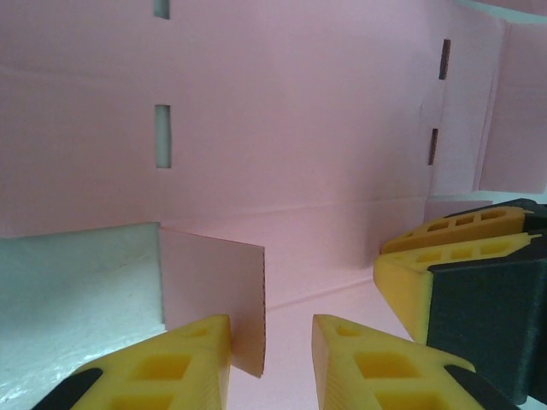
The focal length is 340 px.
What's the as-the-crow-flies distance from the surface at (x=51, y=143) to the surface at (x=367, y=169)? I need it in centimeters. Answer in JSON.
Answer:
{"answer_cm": 12.8}
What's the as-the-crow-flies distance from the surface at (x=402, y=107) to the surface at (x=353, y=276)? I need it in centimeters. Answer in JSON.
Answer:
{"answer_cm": 8.9}
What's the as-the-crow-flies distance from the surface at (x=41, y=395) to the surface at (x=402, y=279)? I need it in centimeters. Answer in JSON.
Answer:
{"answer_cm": 13.3}
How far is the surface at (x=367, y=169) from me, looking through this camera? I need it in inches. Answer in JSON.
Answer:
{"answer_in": 6.4}
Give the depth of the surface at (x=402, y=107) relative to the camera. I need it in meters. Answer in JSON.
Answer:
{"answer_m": 0.169}
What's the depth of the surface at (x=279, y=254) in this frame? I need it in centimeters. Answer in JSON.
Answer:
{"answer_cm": 14.1}
